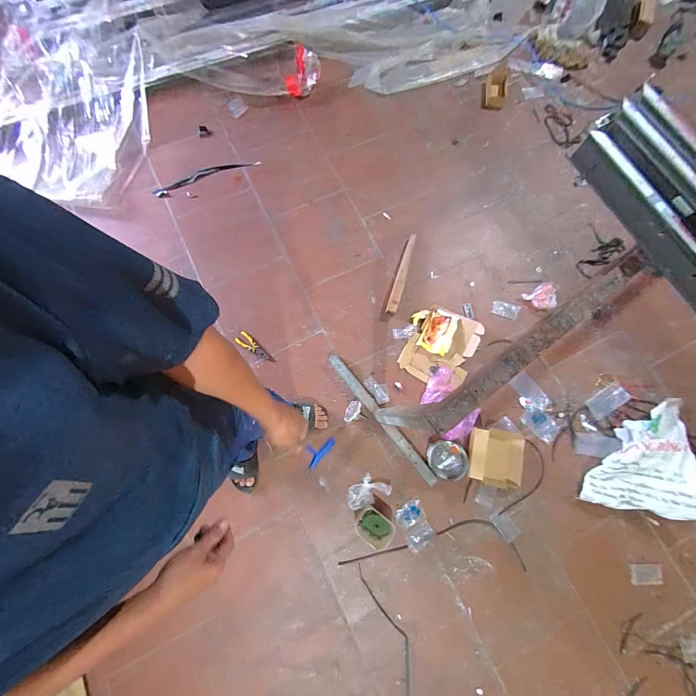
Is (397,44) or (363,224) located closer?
(363,224)

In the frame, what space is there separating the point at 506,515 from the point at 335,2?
2721 millimetres

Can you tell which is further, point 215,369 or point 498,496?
point 498,496

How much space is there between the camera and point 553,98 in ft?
5.721

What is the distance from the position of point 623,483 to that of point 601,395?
1.124 ft

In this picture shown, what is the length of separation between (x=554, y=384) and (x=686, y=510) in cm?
58.5

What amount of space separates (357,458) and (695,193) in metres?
1.167

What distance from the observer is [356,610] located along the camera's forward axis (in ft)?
3.769

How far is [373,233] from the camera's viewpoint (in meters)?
1.495

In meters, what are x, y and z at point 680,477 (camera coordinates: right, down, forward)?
(1.229, 0.480, 1.173)

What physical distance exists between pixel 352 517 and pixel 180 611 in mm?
694

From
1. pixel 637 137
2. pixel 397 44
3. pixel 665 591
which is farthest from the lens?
pixel 397 44

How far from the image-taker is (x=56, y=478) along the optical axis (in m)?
0.185

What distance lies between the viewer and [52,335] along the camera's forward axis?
0.165m

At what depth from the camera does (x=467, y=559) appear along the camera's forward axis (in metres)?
1.194

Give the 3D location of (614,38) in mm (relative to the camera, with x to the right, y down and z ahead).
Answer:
(1525, -1774, 1819)

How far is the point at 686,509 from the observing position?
3.755 ft

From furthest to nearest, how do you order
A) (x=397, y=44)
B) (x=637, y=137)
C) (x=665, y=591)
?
1. (x=397, y=44)
2. (x=665, y=591)
3. (x=637, y=137)

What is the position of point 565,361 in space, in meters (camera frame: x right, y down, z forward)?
(0.936, 0.060, 1.368)

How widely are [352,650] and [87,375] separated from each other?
1417 mm

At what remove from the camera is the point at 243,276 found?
1.426 meters

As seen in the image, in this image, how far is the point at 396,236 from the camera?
149.5 cm

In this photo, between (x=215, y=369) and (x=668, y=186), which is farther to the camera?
(x=668, y=186)
